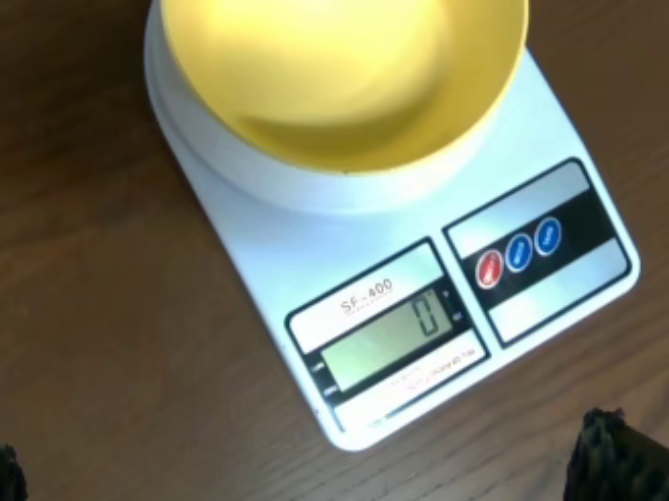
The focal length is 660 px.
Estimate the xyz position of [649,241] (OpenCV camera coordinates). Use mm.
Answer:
(141, -4, 306)

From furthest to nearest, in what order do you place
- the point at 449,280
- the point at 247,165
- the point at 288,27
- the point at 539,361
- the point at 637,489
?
the point at 539,361
the point at 449,280
the point at 288,27
the point at 247,165
the point at 637,489

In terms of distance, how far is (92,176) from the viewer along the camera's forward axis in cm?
27.3

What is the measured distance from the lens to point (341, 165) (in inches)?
9.45

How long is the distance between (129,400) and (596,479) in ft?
0.69

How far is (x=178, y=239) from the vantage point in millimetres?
275

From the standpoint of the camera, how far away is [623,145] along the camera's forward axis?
30.9 centimetres

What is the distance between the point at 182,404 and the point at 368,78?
0.15 metres

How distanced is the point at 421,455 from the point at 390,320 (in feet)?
0.20

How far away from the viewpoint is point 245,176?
22.6 centimetres

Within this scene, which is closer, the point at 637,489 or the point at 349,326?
the point at 637,489

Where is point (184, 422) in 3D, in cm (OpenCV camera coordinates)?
(-6.1, 7.0, 26.7)

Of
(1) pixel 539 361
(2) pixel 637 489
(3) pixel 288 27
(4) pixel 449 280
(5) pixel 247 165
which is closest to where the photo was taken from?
(2) pixel 637 489

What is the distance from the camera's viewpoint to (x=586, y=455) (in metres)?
0.10

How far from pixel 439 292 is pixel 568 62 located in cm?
13.0

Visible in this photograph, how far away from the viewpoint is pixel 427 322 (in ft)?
0.88

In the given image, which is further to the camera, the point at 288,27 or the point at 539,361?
the point at 539,361

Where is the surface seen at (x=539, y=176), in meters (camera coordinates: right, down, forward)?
(0.084, -0.031, 0.278)

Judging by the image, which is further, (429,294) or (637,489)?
(429,294)

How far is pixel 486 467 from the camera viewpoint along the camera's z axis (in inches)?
11.15

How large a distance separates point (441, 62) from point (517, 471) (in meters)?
0.17

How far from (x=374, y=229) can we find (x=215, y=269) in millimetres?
69

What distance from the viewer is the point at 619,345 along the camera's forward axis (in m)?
0.30
